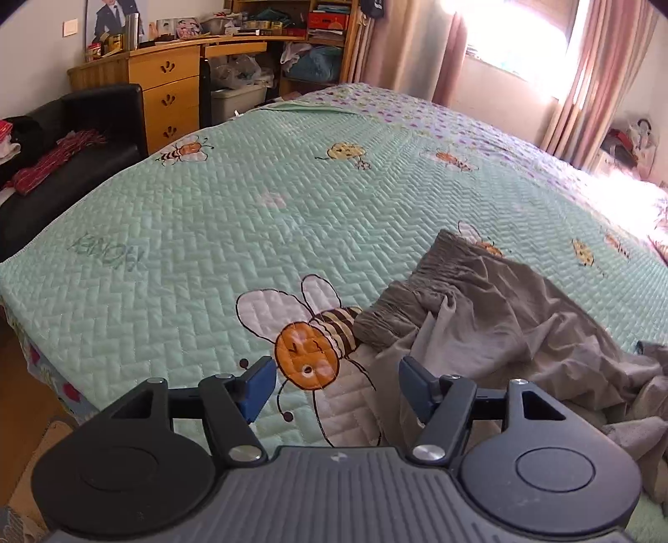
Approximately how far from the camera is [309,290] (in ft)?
1.08

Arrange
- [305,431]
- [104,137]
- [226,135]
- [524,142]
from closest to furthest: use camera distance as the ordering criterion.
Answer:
[305,431] < [226,135] < [104,137] < [524,142]

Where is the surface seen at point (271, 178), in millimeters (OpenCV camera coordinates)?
(-109, -184, 488)

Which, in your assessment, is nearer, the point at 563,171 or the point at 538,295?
the point at 538,295

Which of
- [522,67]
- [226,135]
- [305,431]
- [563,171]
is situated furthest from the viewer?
[522,67]

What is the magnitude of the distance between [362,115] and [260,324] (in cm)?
81.1

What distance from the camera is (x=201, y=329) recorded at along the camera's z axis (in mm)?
268

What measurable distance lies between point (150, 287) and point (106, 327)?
0.222ft

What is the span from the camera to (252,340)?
27.1cm

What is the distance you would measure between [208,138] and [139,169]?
175 mm

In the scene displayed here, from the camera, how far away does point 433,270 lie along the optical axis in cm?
35.7

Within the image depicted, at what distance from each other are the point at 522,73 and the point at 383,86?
116.2cm

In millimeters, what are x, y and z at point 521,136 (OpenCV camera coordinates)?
(1478, -1225, 1975)

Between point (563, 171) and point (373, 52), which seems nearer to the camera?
point (563, 171)

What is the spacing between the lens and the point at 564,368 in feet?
0.84

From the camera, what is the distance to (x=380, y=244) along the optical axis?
408 mm

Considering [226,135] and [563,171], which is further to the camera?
[563,171]

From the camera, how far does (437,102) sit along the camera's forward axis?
196.0 cm

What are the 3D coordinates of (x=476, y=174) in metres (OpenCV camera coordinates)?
(0.349, -0.287, 0.693)

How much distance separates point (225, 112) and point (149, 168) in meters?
1.49

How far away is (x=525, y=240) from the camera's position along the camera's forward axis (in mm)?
504

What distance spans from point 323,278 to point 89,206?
38.7cm

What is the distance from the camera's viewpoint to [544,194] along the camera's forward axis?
2.418ft
